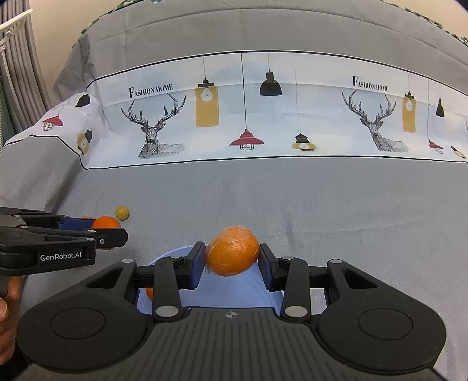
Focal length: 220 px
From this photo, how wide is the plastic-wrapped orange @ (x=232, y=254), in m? 0.037
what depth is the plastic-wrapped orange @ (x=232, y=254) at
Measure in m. 0.128
